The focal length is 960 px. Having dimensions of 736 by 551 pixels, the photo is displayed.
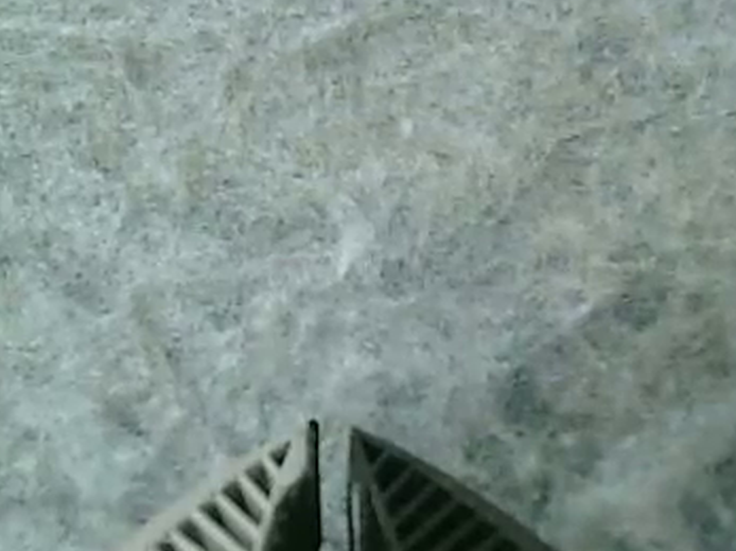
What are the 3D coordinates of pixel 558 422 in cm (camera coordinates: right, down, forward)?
(3.0, 2.3, 14.7)

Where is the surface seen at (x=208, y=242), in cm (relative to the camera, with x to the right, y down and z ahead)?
(-2.7, -0.5, 16.4)

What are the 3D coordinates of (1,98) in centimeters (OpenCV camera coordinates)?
(-6.6, -3.2, 17.8)

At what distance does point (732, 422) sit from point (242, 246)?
0.08 meters

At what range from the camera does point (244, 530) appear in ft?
0.36

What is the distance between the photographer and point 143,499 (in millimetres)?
150

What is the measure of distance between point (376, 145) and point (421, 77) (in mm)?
15

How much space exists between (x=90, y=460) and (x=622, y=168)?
99 mm

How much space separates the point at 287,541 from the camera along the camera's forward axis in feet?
0.37

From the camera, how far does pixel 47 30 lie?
18.2 cm

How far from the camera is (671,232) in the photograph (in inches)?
6.14

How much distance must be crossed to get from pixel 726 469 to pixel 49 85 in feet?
0.44

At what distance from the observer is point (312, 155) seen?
0.17m

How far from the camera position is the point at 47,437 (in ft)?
0.51

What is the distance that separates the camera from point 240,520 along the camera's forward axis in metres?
0.11

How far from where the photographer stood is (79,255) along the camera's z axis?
16.6 cm

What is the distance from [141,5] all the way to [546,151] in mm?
80

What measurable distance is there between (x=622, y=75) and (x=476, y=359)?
5.8 centimetres
